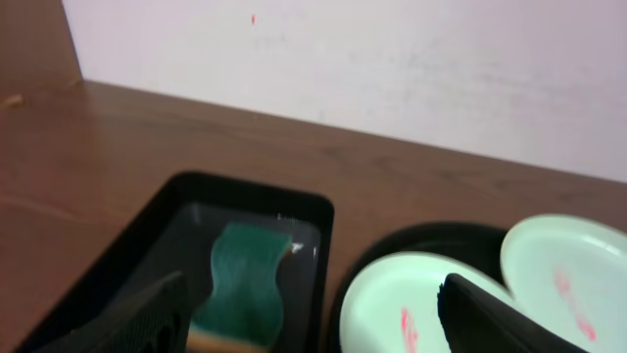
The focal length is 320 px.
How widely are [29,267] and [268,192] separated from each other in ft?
0.759

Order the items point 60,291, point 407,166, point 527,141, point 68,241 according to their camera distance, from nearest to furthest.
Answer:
point 60,291, point 68,241, point 407,166, point 527,141

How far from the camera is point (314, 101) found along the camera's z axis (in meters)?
0.592

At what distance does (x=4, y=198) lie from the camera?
0.351 m

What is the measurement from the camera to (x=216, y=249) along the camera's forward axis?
298 mm

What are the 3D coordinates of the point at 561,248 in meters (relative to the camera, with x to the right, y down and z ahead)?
(0.288, 0.083, 0.368)

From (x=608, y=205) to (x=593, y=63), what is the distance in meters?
0.232

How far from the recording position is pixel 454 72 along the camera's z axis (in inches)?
20.83

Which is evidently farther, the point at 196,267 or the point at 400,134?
the point at 400,134

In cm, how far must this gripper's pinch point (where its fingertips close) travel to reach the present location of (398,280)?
24.8

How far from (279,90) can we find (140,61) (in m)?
0.271

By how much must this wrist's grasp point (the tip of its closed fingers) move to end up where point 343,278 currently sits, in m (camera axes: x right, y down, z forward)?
(0.029, 0.070, 0.228)

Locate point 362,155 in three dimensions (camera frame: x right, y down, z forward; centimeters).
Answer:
(8.0, -3.7, 54.2)

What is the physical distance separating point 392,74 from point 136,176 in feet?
1.400

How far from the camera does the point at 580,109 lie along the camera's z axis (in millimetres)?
537

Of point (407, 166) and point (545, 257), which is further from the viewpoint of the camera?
point (407, 166)

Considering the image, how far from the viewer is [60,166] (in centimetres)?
40.8

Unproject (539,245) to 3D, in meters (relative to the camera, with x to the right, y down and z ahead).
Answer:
(0.261, 0.080, 0.368)

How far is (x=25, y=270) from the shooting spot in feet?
0.934

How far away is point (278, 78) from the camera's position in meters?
0.577

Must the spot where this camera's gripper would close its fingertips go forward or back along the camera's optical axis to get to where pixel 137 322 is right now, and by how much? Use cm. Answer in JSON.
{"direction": "back", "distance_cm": 2.6}

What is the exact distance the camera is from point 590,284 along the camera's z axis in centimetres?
33.5

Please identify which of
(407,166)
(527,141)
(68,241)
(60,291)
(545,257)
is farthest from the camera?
(527,141)

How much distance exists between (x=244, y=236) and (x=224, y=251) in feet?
0.080

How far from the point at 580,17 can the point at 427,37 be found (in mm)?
216

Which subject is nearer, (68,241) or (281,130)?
(68,241)

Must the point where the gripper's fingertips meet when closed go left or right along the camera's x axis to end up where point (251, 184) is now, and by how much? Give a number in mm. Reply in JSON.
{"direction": "left", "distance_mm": 73}
